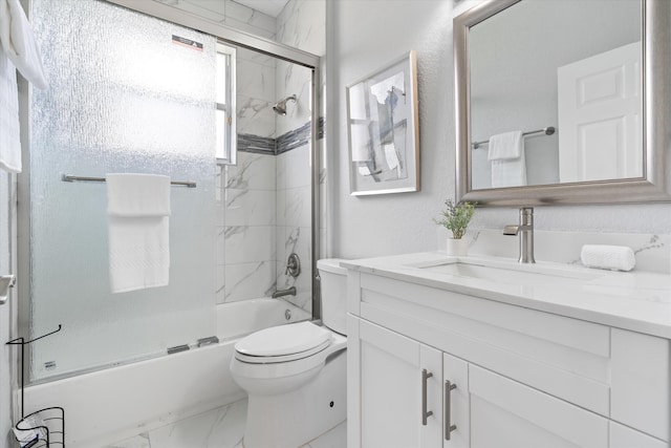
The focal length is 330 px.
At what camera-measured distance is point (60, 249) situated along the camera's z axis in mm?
1425

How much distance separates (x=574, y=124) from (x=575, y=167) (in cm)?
13

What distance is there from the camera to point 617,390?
0.52 m

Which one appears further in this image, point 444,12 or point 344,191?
point 344,191

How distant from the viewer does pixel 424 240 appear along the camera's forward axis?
150cm

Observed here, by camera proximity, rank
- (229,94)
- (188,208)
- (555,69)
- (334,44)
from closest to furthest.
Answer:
(555,69) < (188,208) < (334,44) < (229,94)

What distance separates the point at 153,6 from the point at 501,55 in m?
1.63

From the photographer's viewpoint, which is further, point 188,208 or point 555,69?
point 188,208

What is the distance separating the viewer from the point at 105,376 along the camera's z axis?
4.74 ft

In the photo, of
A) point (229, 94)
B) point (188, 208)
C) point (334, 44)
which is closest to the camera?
point (188, 208)

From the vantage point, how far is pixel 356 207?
1.93 m

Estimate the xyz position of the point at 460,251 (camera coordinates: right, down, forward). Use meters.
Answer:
(0.46, 0.10, 1.21)

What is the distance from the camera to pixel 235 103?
254cm

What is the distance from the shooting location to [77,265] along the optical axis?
1.46 meters

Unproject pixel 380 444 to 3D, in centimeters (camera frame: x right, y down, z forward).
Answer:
(13, 66, 98)

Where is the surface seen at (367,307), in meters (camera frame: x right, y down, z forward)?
(0.10, 0.27, 1.03)

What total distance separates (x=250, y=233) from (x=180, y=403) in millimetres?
1303

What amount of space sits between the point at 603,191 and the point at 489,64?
2.04 ft

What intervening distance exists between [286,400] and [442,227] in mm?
1042

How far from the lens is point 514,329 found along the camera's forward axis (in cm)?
65

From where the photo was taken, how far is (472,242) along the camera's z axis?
1.27 m

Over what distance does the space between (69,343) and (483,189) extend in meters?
1.87

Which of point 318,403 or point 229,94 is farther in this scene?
point 229,94
